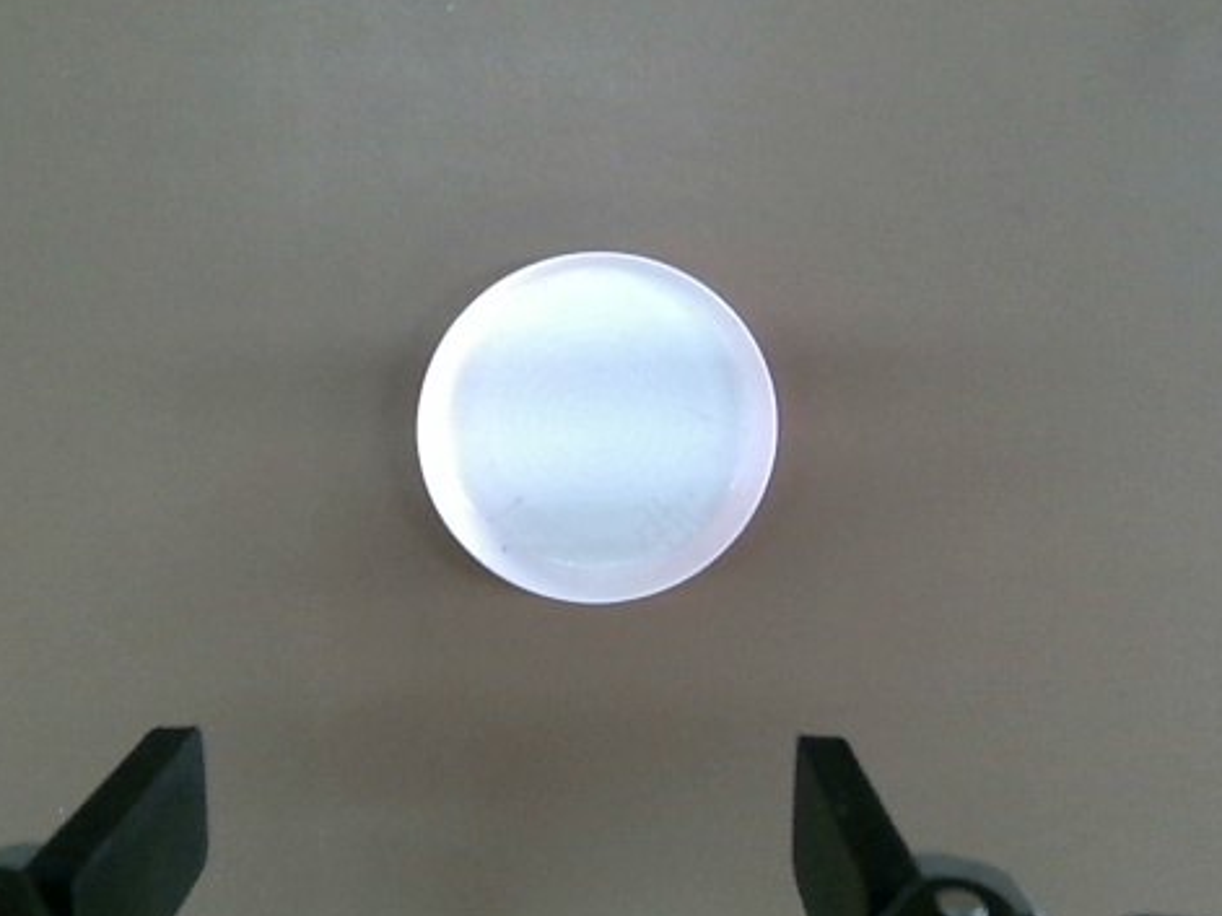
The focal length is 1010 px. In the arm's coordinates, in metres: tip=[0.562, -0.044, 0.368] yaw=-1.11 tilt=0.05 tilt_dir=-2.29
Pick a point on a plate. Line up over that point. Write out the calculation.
Plate: at (600, 395)
Where the gripper would land: (533, 394)
Error right in the picture: about 0.035 m
Error up in the picture: about -0.001 m
Picture right, in the arm's axes = (cos(yaw), sin(yaw)) = (cos(-1.11), sin(-1.11)) = (0.445, -0.896)
Picture up, in the arm's axes = (-sin(yaw), cos(yaw)) = (0.896, 0.445)
Move = error right * picture right + error up * picture up = 0.035 * (0.445, -0.896) + (-0.001) * (0.896, 0.445) = (0.015, -0.032) m
Target = tip + move = (0.562, -0.044) + (0.015, -0.032) = (0.577, -0.076) m
Distance to move = sqrt(0.015^2 + (-0.032)^2) = 0.035 m
Lined up already (within 0.02 m)? 0.035 >= 0.02, so no
